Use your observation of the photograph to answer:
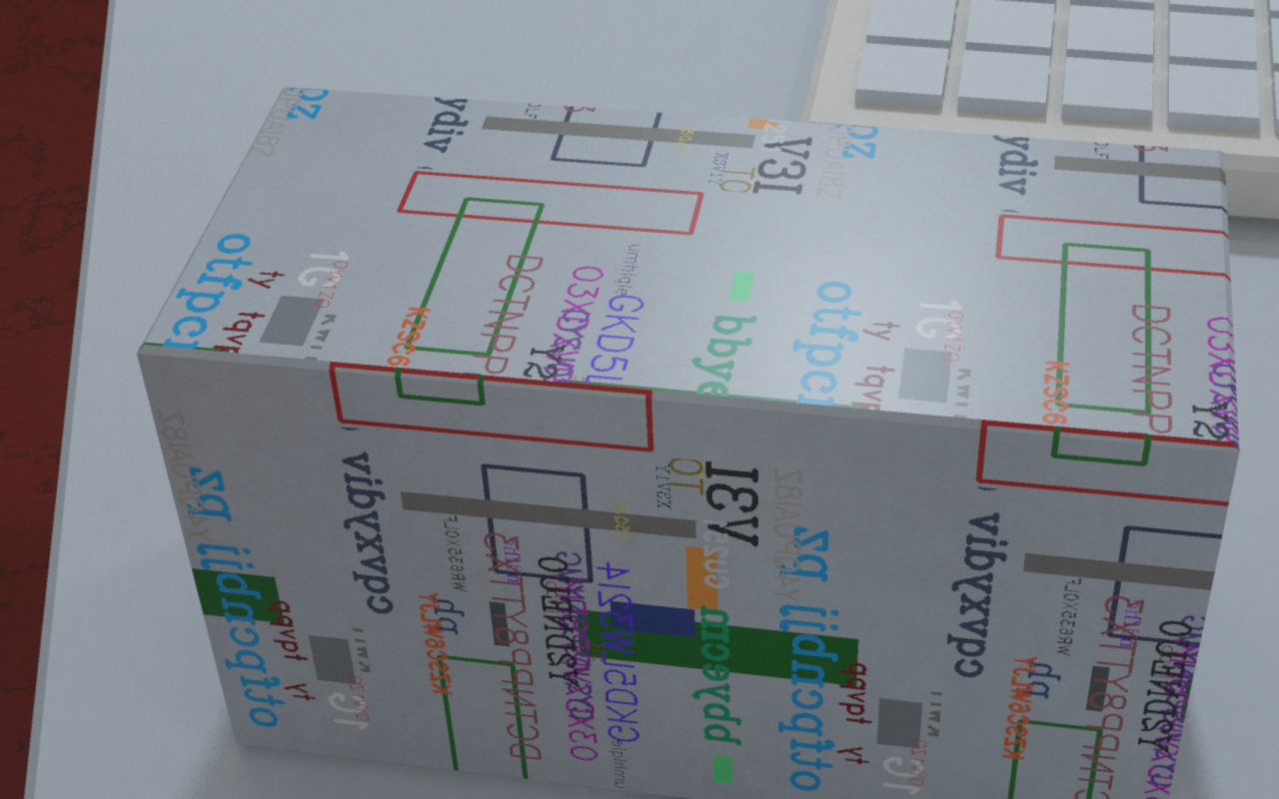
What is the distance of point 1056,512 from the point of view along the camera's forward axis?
242mm

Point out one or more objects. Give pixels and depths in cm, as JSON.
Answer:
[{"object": "box", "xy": [704, 447], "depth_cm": 24.5}]

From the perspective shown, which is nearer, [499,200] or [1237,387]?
[499,200]

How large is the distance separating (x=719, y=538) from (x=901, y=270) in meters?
0.040

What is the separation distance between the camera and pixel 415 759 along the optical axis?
29.5 centimetres

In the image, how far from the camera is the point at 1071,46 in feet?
1.311

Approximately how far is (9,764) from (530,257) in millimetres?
944

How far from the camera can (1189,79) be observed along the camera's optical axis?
0.389 metres

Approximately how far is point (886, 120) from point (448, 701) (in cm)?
15.6

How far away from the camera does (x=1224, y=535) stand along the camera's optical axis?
0.325 metres

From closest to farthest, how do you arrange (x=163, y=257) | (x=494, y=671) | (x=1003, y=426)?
(x=1003, y=426)
(x=494, y=671)
(x=163, y=257)

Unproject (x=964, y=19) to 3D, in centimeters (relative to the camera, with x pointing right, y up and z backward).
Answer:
(6.4, 7.5, -41.4)

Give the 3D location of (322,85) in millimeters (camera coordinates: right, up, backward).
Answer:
(-65, 64, -430)

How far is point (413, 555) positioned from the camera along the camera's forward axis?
26.7 cm

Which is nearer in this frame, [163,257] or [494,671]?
[494,671]

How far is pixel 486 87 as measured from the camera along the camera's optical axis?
42.7 centimetres

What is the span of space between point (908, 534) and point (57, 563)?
0.147 meters

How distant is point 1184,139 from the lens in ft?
1.248
